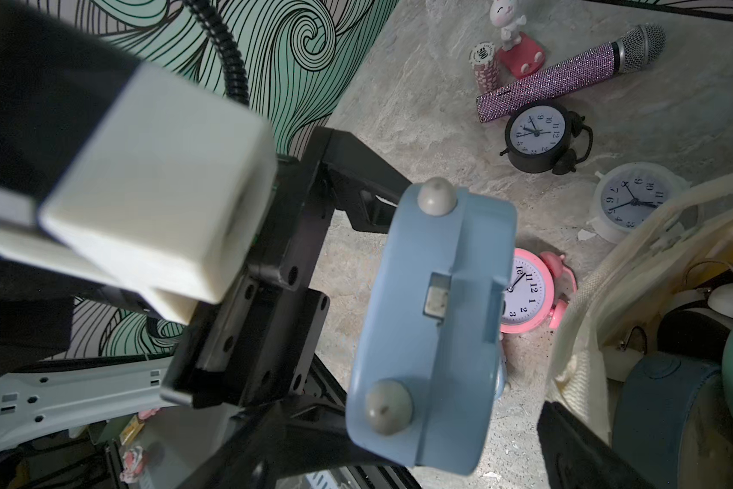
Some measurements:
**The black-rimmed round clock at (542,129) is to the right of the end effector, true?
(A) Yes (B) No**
A

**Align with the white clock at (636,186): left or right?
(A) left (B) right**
B

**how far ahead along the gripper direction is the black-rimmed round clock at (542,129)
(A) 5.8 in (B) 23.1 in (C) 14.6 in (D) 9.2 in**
C

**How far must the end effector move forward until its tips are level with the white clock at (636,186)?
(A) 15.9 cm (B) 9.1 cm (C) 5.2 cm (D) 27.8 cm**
D

